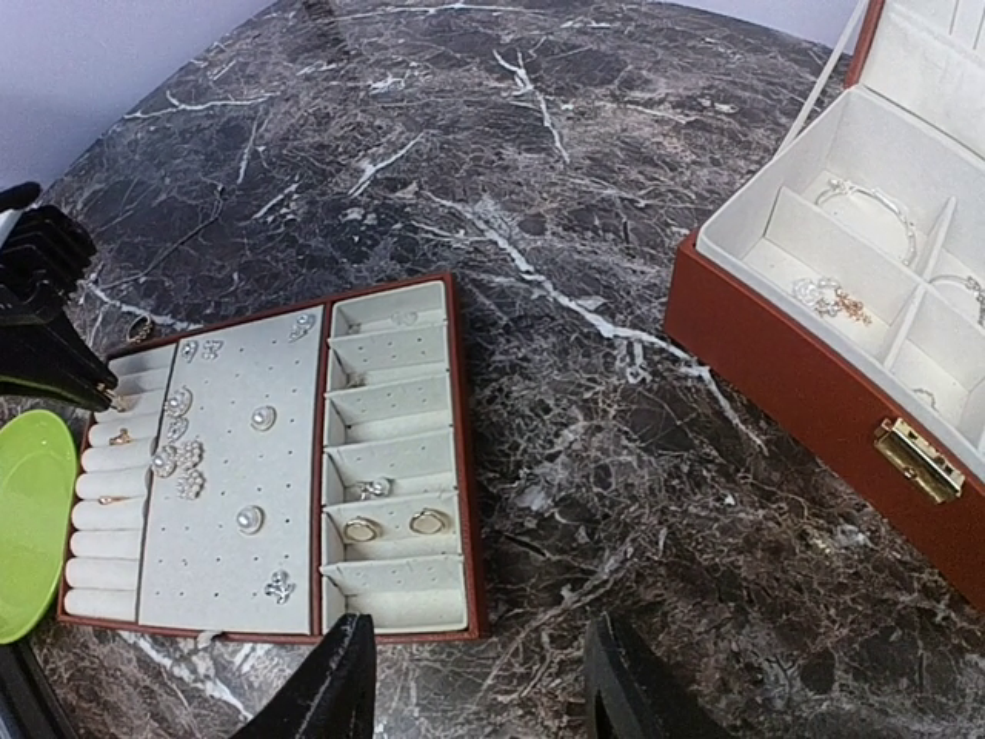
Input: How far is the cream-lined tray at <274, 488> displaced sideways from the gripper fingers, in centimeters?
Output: left 8.3 cm
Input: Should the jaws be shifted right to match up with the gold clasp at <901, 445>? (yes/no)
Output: yes
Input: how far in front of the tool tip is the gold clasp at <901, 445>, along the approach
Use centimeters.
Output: around 4.8 cm
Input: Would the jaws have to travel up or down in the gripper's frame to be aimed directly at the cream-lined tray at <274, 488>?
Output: down
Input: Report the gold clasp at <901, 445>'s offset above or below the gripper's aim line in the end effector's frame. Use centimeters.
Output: up 0.8 cm
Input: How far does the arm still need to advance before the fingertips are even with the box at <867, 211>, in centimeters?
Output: around 18.7 cm
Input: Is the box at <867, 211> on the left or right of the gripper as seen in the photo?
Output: right
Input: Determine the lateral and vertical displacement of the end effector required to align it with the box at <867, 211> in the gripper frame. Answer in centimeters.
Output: right 21.8 cm, up 6.8 cm
